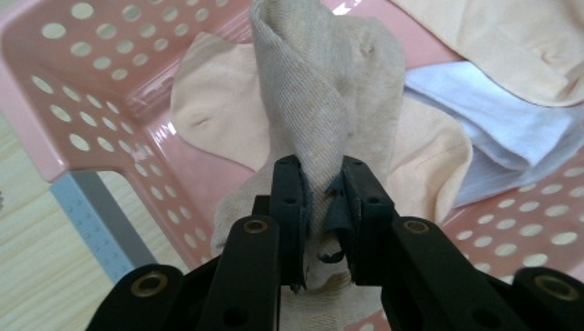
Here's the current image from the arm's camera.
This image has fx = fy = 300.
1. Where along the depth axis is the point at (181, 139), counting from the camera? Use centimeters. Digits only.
19.4
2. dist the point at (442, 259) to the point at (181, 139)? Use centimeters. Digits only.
17.2
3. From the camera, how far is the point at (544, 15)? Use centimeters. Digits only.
19.0
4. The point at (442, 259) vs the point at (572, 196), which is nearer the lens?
point at (442, 259)
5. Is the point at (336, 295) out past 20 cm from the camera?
Nope.
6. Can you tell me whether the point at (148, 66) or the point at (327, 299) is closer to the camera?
point at (327, 299)
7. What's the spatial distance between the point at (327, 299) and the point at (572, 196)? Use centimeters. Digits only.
13.3
